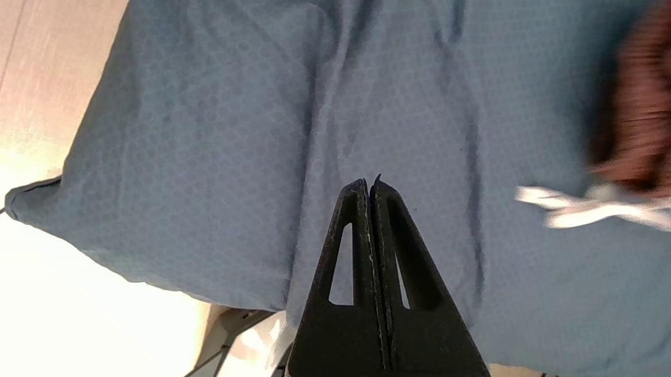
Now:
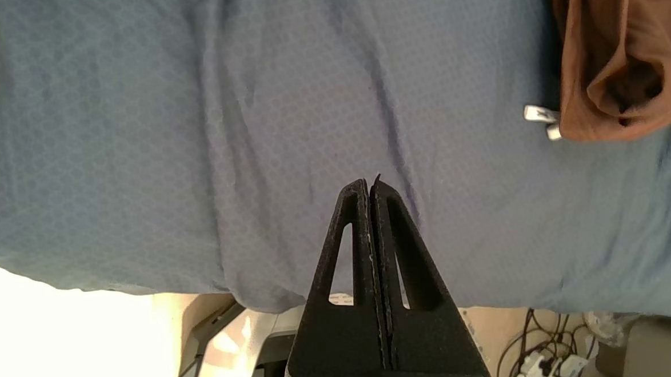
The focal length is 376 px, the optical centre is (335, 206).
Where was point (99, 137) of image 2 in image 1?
[204, 165]
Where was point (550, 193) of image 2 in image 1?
[616, 274]
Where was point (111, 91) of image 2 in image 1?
[225, 124]
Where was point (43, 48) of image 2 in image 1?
[172, 76]
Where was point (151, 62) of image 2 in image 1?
[266, 102]
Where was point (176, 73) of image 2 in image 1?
[286, 115]
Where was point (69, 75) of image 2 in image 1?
[190, 105]
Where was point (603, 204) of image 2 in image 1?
[670, 293]
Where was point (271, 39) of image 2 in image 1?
[379, 91]
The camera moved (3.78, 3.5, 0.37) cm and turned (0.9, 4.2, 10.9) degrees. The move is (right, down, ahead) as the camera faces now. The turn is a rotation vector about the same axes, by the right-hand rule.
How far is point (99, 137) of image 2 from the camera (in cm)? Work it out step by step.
In image 1: (204, 165)
Lens distortion: small
Without the rotation = (204, 165) rotated by (-0.9, -4.2, -10.9) degrees = (167, 199)
Shift in x = 167 - 99 = 68 px
Pixels from centre = 167 - 335 = -168 px
Depth = (focal length * move right - pixels from centre * move ahead) / shift = (376 * 3.78 - (-168) * 0.37) / 68 = (1421.28 - (-62.16)) / 68 = 1483.44 / 68 = 21.8 cm
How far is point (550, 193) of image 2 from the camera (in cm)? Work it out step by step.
In image 1: (616, 274)
Lens distortion: small
Without the rotation = (616, 274) rotated by (-0.9, -4.2, -10.9) degrees = (584, 227)
Shift in x = 584 - 550 = 34 px
Pixels from centre = 584 - 335 = 249 px
Depth = (focal length * move right - pixels from centre * move ahead) / shift = (376 * 3.78 - 249 * 0.37) / 34 = (1421.28 - 92.13) / 34 = 1329.15 / 34 = 39.1 cm
